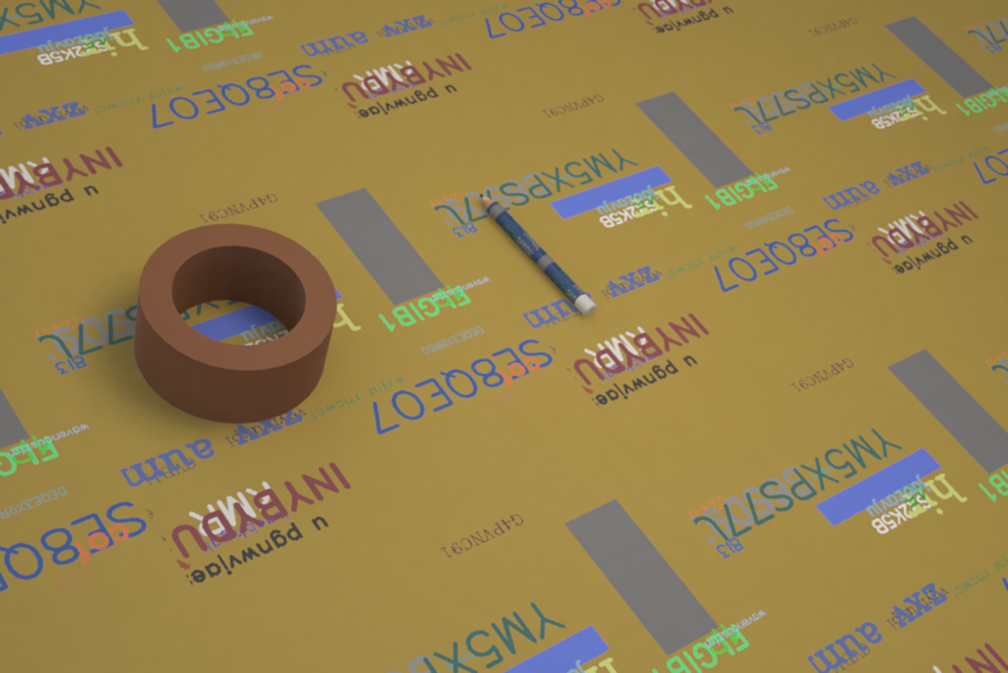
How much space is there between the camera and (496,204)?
1.05 meters

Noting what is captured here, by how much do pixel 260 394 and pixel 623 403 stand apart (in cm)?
23.0

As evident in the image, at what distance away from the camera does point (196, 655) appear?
797mm

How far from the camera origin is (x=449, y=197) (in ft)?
3.48

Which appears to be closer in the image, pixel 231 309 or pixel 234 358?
pixel 234 358

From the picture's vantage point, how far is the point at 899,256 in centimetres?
112.9

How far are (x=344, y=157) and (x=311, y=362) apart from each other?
0.22 metres

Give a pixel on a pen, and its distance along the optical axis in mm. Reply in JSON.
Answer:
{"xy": [539, 257], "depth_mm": 1030}

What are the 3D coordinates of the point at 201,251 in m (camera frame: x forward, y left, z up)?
(0.913, 0.175, 0.049)

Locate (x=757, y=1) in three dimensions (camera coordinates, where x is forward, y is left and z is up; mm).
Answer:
(1300, -209, 276)

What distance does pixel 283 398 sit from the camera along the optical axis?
0.90 meters

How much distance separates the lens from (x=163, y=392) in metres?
0.89

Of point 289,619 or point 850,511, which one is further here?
point 850,511

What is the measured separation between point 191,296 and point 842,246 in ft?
1.53

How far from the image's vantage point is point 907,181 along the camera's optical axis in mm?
1188

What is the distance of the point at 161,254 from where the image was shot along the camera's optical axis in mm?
903

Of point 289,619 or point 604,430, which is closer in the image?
point 289,619

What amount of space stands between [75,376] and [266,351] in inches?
4.46
